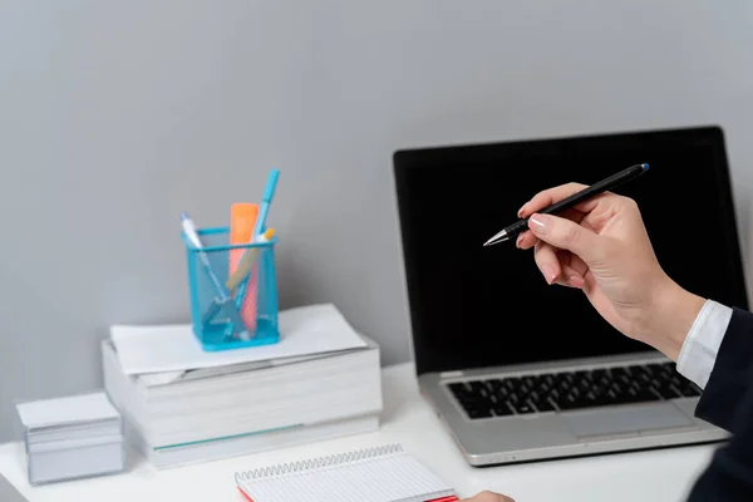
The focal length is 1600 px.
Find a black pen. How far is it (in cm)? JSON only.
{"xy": [571, 201], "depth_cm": 129.9}
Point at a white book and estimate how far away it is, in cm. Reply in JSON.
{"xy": [247, 398], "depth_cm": 138.6}
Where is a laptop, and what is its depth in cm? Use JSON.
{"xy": [554, 333], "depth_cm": 155.7}
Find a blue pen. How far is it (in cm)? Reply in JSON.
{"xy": [259, 226], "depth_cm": 145.2}
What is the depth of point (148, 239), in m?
1.502
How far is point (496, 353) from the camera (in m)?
1.543
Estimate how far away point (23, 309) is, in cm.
146.5
